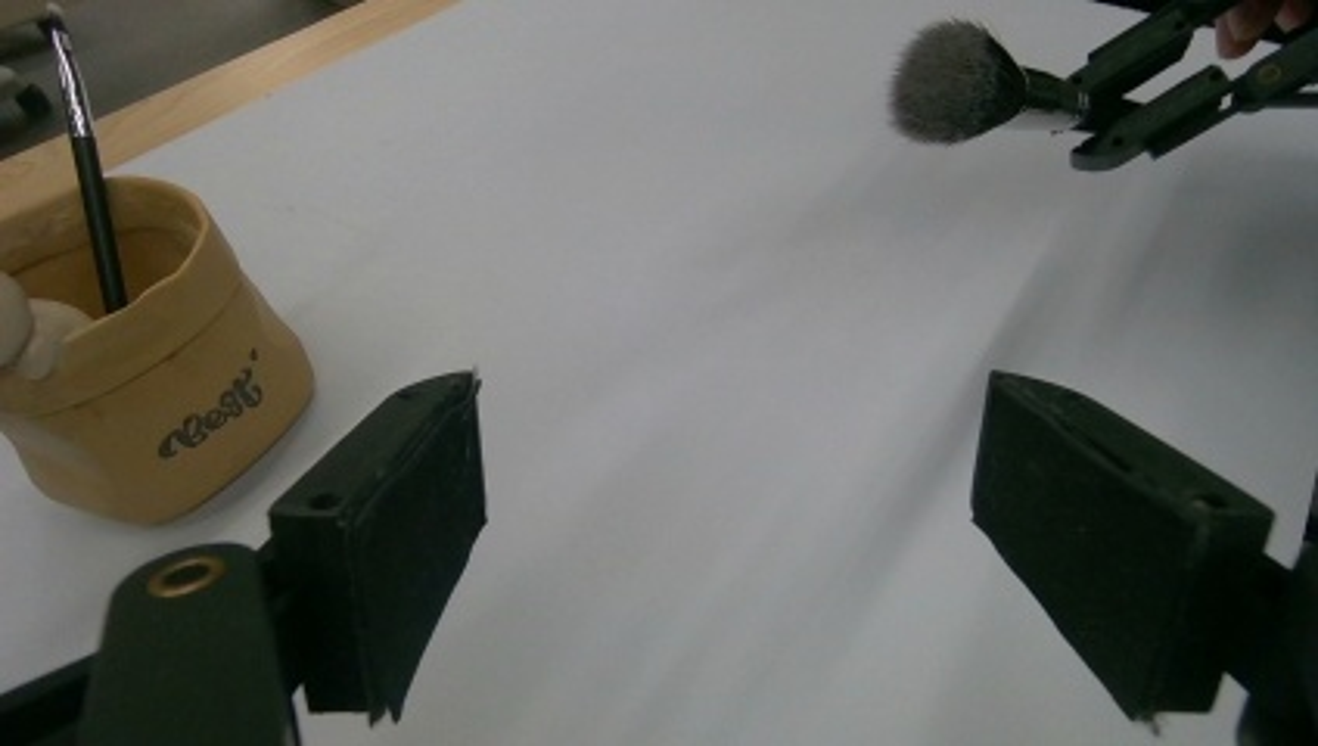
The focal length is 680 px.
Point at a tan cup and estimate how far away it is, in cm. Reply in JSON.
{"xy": [175, 390], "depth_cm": 19.2}
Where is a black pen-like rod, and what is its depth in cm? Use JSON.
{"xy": [69, 79], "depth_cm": 19.8}
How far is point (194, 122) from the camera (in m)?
0.395
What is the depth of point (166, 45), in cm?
163.4
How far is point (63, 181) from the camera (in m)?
0.360
